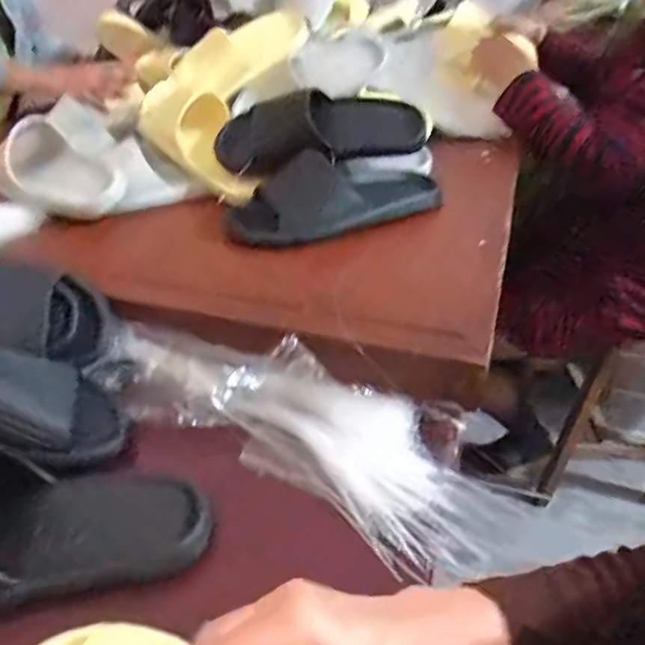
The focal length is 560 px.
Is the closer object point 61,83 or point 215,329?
point 215,329

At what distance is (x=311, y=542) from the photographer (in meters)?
0.467

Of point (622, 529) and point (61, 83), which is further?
point (622, 529)

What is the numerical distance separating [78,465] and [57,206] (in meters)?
0.405

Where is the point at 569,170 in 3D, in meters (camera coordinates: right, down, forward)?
(0.472, -0.291, 1.066)

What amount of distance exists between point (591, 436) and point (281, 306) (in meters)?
1.157

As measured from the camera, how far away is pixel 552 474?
146.0cm

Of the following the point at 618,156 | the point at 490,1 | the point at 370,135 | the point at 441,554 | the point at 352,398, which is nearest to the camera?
the point at 441,554

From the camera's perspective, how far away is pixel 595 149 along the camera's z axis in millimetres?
999

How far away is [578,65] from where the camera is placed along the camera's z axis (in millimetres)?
1291

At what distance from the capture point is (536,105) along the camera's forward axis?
38.89 inches

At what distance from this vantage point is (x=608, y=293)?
120.4 centimetres

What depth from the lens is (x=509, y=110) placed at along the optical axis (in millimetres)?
1046

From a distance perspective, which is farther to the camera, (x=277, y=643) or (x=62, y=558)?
(x=62, y=558)

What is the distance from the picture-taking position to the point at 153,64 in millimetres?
1155

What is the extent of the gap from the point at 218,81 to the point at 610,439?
1238 millimetres

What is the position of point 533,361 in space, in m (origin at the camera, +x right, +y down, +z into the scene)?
(0.546, 0.099, 1.438)

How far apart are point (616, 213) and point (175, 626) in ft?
3.425

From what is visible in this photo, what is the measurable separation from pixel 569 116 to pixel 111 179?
0.777m

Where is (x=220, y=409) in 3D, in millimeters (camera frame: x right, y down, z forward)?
(-95, 81, 517)

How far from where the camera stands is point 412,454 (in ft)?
1.618

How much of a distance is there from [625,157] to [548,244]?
0.262 m

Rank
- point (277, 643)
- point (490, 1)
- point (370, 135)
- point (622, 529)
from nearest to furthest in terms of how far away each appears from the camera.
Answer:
point (277, 643), point (370, 135), point (622, 529), point (490, 1)
